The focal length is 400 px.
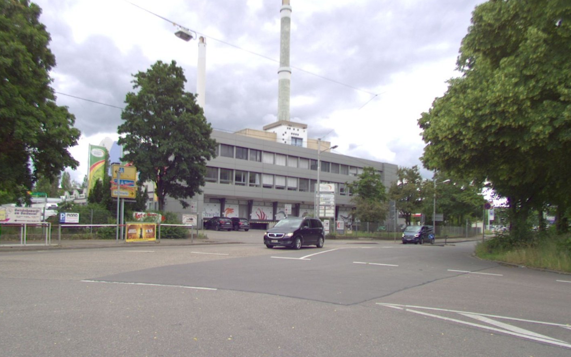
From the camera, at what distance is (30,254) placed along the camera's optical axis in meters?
13.4

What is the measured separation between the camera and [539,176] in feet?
79.6

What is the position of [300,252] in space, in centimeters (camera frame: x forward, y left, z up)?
(1859, -63, -328)

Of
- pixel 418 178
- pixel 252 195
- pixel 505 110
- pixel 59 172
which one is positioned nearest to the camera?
pixel 505 110

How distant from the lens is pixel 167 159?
2764 centimetres

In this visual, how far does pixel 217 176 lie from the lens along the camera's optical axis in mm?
52126

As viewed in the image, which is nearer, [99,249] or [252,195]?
[99,249]

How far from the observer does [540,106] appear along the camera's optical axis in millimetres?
15742

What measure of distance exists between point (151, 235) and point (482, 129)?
15894 millimetres

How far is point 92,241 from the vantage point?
64.2ft

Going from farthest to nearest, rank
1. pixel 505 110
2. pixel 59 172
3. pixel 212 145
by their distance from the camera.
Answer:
pixel 212 145, pixel 59 172, pixel 505 110

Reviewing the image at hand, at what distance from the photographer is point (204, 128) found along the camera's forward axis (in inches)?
1087

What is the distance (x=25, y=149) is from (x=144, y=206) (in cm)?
731

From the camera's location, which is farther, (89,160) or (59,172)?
(89,160)

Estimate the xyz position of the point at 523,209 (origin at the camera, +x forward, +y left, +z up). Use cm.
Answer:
(2431, -1330, -176)

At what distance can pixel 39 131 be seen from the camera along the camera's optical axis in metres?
18.1

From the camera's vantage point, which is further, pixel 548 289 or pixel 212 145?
pixel 212 145

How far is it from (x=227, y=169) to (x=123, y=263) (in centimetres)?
4193

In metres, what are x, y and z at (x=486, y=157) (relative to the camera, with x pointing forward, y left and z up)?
(18.91, -8.73, 0.87)

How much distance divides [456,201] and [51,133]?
236ft

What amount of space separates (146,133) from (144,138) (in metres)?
2.17

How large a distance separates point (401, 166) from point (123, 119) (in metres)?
43.1

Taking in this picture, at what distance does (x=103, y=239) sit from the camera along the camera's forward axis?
2132cm
